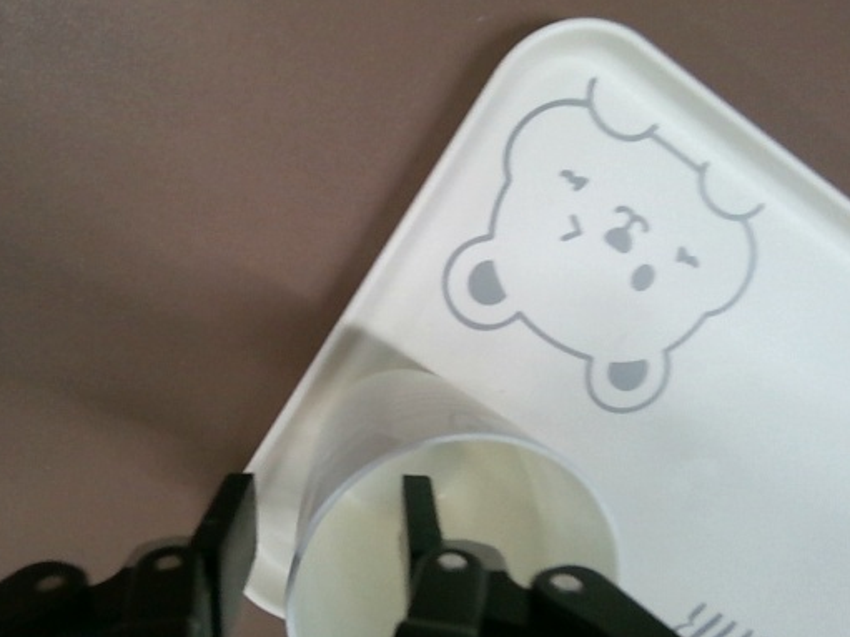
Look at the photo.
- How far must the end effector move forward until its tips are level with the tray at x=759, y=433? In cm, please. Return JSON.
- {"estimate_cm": 7.4}
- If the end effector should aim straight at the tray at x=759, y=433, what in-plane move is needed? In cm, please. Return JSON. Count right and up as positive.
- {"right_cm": 15.6, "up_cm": 0.3}
